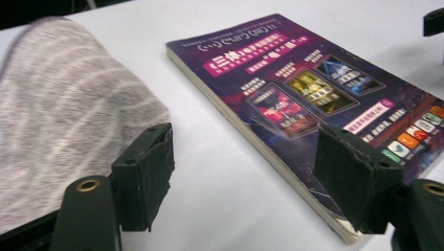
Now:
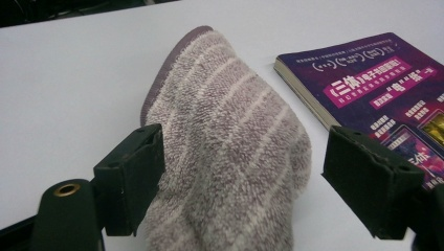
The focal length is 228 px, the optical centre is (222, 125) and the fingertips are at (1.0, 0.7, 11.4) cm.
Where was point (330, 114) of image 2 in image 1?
[204, 82]
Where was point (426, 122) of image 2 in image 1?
[291, 78]
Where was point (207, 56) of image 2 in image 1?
[52, 46]
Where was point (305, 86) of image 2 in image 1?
[186, 63]
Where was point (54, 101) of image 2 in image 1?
out of view
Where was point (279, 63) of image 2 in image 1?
[168, 49]
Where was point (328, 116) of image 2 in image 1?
[203, 84]
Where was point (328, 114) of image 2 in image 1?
[202, 83]
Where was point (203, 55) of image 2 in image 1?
[47, 45]
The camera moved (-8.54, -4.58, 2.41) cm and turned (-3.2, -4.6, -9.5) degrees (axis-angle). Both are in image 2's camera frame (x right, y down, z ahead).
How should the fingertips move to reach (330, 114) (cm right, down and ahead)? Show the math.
Match in image 1: (204, 82)
Lens distortion: small
Without the rotation = (204, 82) rotated by (3.2, 4.6, 9.5) degrees = (231, 68)
Disparity in x = 231 - 330 = -99 px
Pixels from centre = 231 - 222 = 9 px
Depth = (focal length * move right - pixels from centre * move ahead) / disparity = (228 * (-8.54) - 9 * 2.41) / (-99) = (-1947.12 - 21.69) / (-99) = -1968.81 / (-99) = 19.9 cm
Right of the camera = (x - centre x) * depth / focal length = (330 - 222) * 19.9 / 228 = 9.4 cm
Down from the camera = (y - centre y) * depth / focal length = (114 - 125) * 19.9 / 228 = -1.0 cm
Offset = (right, down, depth) - fingertips = (9.4, -1.0, 19.9) - (1.0, 0.7, 11.4) = (8.4, -1.7, 8.5) cm
Between the fingers? no
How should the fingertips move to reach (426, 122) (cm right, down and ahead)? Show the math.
Match in image 1: (291, 78)
Lens distortion: small
Without the rotation = (291, 78) rotated by (3.2, 4.6, 9.5) degrees = (321, 77)
Disparity in x = 321 - 426 = -105 px
Pixels from centre = 321 - 222 = 99 px
Depth = (focal length * move right - pixels from centre * move ahead) / disparity = (228 * (-8.54) - 99 * 2.41) / (-105) = (-1947.12 - 238.59) / (-105) = -2185.71 / (-105) = 20.8 cm
Right of the camera: about 18.9 cm
Down from the camera: about -0.3 cm
Offset = (right, down, depth) - fingertips = (18.9, -0.3, 20.8) - (1.0, 0.7, 11.4) = (17.9, -1.0, 9.4) cm
Between the fingers? no
